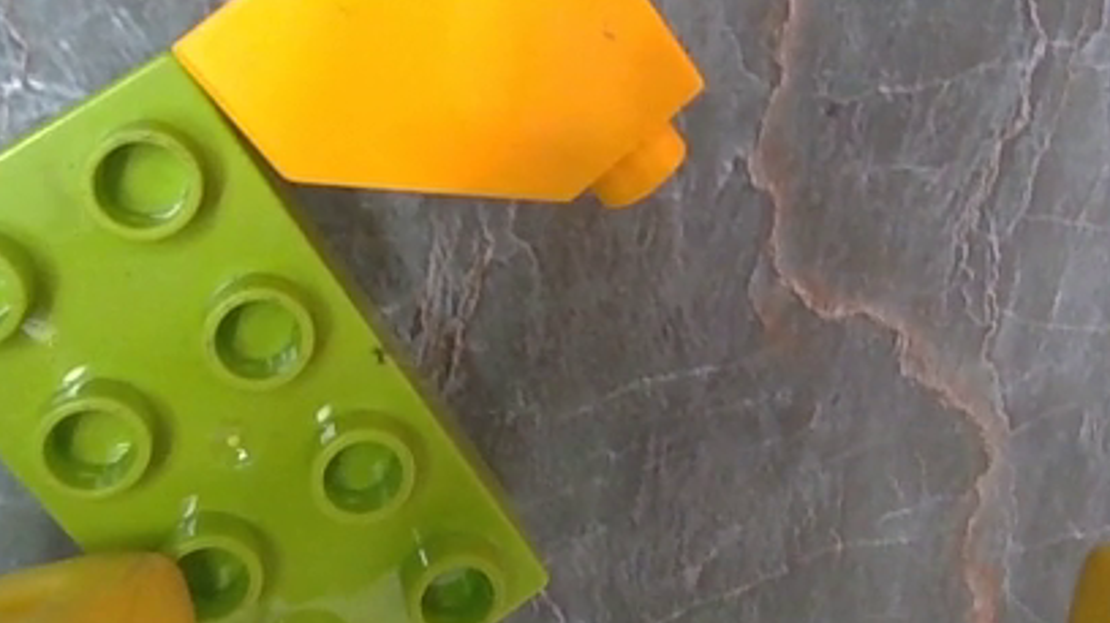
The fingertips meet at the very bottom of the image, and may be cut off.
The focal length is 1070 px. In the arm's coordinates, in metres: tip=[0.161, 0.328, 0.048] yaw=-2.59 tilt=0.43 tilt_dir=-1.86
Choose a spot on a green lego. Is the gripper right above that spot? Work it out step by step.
Green lego: pixel (112, 292)
Spot straight below the gripper: (526, 448)
Error right in the image ≈ -0.040 m
Error up in the image ≈ 0.028 m
Image right, in the arm's axes = (cos(yaw), sin(yaw)) = (cos(-2.59), sin(-2.59)) = (-0.852, -0.524)
Image up, in the arm's axes = (-sin(yaw), cos(yaw)) = (0.524, -0.852)
Move = error right * image right + error up * image up = -0.040 * (-0.852, -0.524) + 0.028 * (0.524, -0.852) = (0.049, -0.003) m
New position = tip + move = (0.161, 0.328) + (0.049, -0.003) = (0.210, 0.325) m
Distance to move = sqrt(0.049^2 + (-0.003)^2) = 0.049 m
Lined up (within 0.02 m)? 0.049 >= 0.02, so no
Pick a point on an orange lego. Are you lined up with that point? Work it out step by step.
Orange lego: pixel (458, 42)
Spot straight below the gripper: (526, 448)
Error right in the image ≈ -0.012 m
Error up in the image ≈ 0.049 m
Image right, in the arm's axes = (cos(yaw), sin(yaw)) = (cos(-2.59), sin(-2.59)) = (-0.852, -0.524)
Image up, in the arm's axes = (-sin(yaw), cos(yaw)) = (0.524, -0.852)
Move = error right * image right + error up * image up = -0.012 * (-0.852, -0.524) + 0.049 * (0.524, -0.852) = (0.036, -0.035) m
New position = tip + move = (0.161, 0.328) + (0.036, -0.035) = (0.197, 0.293) m
Distance to move = sqrt(0.036^2 + (-0.035)^2) = 0.050 m
Lined up (within 0.02 m)? 0.050 >= 0.02, so no
